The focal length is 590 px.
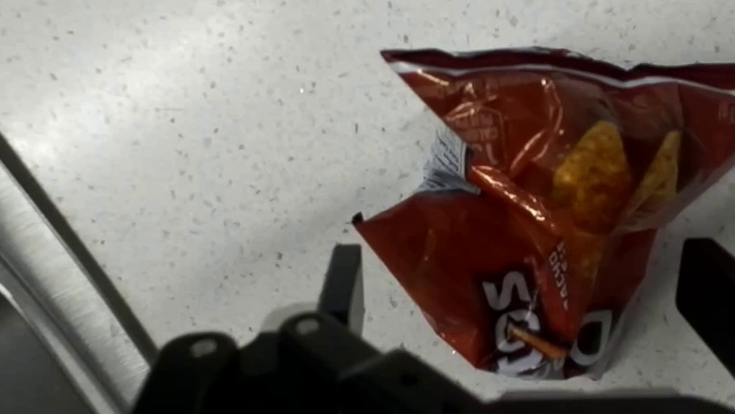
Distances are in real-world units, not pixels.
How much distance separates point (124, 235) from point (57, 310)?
4.9cm

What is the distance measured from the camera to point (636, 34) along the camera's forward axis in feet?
0.70

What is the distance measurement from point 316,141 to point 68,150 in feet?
0.35

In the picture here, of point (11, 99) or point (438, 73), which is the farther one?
point (11, 99)

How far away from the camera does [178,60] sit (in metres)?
0.24

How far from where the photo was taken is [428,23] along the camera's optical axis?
8.83 inches

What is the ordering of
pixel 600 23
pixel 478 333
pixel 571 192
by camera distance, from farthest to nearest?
pixel 600 23
pixel 478 333
pixel 571 192

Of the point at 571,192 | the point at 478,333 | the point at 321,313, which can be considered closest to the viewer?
the point at 321,313

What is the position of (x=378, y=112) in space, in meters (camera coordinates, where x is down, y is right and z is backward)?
(-0.038, 0.005, -0.235)

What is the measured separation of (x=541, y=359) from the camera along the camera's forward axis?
17.9cm

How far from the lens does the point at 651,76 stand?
0.539 feet

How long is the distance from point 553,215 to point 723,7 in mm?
119

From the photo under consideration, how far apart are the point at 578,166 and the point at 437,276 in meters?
0.06

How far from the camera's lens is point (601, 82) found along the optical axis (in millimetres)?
161

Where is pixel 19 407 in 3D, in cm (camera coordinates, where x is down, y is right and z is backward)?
(14.8, -25.5, -45.7)

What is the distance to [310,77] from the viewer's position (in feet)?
0.78

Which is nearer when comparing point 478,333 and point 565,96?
point 565,96

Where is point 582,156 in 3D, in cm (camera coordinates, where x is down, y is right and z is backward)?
(-1.3, 5.5, -14.6)

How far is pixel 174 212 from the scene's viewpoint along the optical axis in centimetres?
25.9

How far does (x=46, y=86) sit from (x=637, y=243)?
0.24 metres

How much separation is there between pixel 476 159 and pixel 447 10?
0.07 meters

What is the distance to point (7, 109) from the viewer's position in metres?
0.26

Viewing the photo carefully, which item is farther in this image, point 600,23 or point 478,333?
point 600,23
